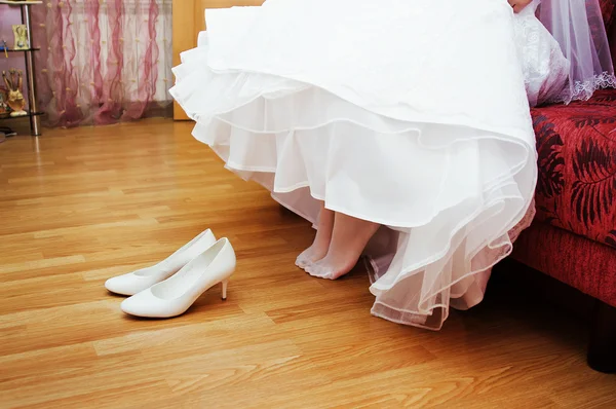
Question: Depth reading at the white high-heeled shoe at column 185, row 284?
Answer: It's about 1.94 m away.

